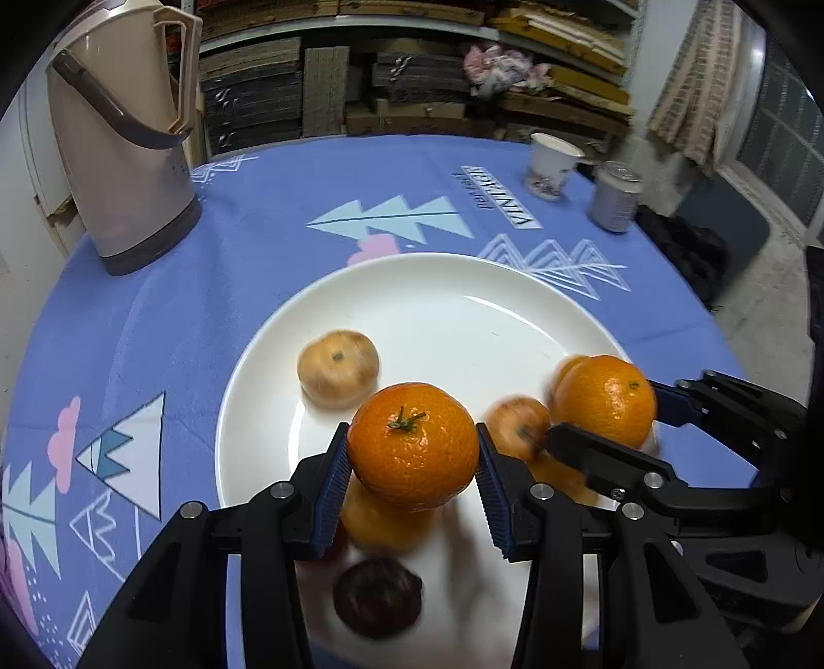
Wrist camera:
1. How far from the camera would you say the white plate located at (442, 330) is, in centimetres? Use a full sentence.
From where the picture was taken, the white plate located at (442, 330) is about 21.7 centimetres away.
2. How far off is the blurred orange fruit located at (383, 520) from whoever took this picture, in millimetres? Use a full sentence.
Along the camera's viewing axis, the blurred orange fruit located at (383, 520) is 113 millimetres out.
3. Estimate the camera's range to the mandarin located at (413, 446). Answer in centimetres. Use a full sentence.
The mandarin located at (413, 446) is at a depth of 8.9 centimetres.
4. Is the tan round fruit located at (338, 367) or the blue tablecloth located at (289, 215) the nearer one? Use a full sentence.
Of the two, the tan round fruit located at (338, 367) and the blue tablecloth located at (289, 215), the one nearest the camera is the tan round fruit.
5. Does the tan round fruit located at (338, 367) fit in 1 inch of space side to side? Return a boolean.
false
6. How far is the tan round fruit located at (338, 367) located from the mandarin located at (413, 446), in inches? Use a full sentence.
Measured point to point, the tan round fruit located at (338, 367) and the mandarin located at (413, 446) are 3.2 inches apart.
